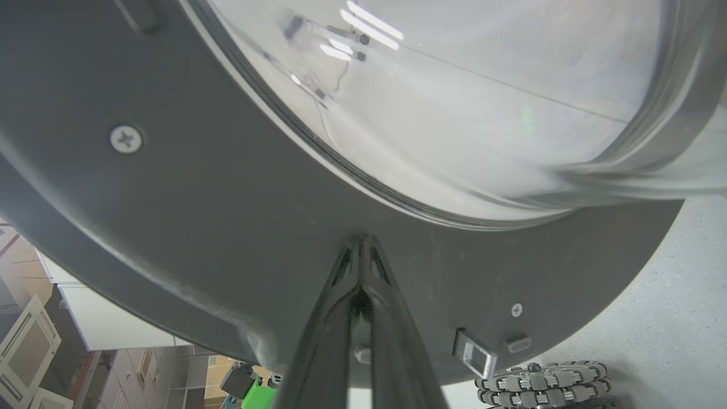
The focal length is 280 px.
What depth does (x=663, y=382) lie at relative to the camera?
0.36 m
